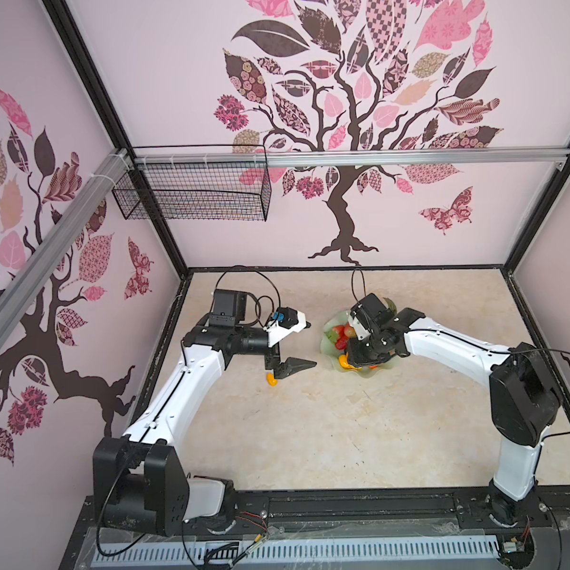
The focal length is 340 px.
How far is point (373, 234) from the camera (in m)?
1.187
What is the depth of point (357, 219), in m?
1.140
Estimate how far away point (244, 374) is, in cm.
97.3
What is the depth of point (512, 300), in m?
1.149
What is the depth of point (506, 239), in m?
1.214
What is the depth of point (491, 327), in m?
1.079
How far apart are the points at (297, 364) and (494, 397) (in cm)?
36.1
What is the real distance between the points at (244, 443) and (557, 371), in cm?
92.7
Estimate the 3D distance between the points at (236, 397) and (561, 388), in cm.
92.2
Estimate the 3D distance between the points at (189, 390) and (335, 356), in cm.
52.2
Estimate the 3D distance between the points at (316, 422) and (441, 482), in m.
0.326
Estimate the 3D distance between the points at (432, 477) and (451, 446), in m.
0.091
